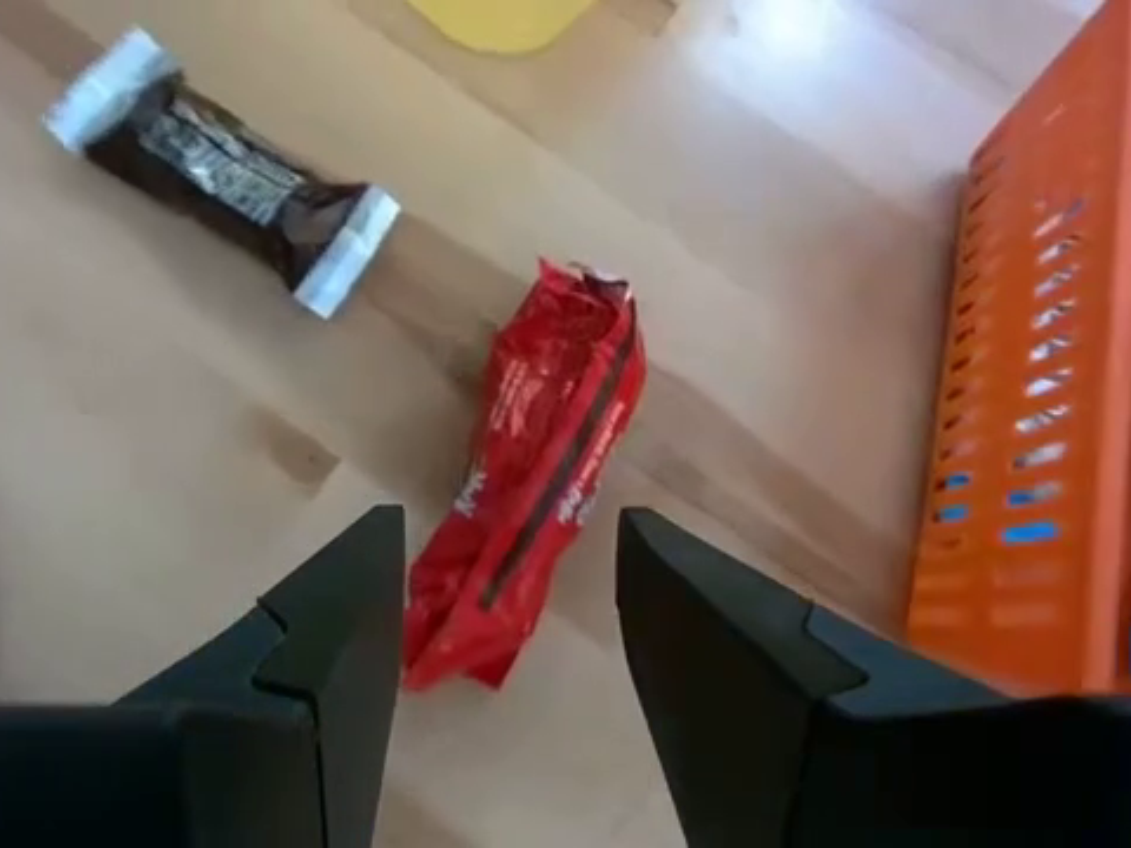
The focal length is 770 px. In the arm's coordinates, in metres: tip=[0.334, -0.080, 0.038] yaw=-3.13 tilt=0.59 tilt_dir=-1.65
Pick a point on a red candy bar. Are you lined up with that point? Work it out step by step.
Red candy bar: pixel (528, 500)
Where the gripper would land: (506, 560)
Offset right in the image ≈ 0.004 m
Offset up in the image ≈ 0.011 m
Image right, in the arm's axes = (cos(yaw), sin(yaw)) = (cos(-3.13), sin(-3.13)) = (-1.000, -0.012)
Image up, in the arm's axes = (-sin(yaw), cos(yaw)) = (0.012, -1.000)
Move = offset right × image right + offset up × image up = 0.004 × (-1.000, -0.012) + 0.011 × (0.012, -1.000) = (-0.004, -0.011) m
Target = tip + move = (0.334, -0.080) + (-0.004, -0.011) = (0.330, -0.091) m
Length of the move = √((-0.004)² + (-0.011)²) = 0.012 m
Lined up (within 0.02 m)? 0.012 < 0.02, so yes
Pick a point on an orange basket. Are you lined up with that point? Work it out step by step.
Orange basket: pixel (1073, 380)
Where the gripper would land: (506, 560)
Offset right in the image ≈ 0.094 m
Offset up in the image ≈ 0.029 m
Image right, in the arm's axes = (cos(yaw), sin(yaw)) = (cos(-3.13), sin(-3.13)) = (-1.000, -0.012)
Image up, in the arm's axes = (-sin(yaw), cos(yaw)) = (0.012, -1.000)
Move = offset right × image right + offset up × image up = 0.094 × (-1.000, -0.012) + 0.029 × (0.012, -1.000) = (-0.094, -0.030) m
Target = tip + move = (0.334, -0.080) + (-0.094, -0.030) = (0.240, -0.110) m
Length of the move = √((-0.094)² + (-0.030)²) = 0.099 m
Lined up (within 0.02 m)? 0.099 ≥ 0.02, so no
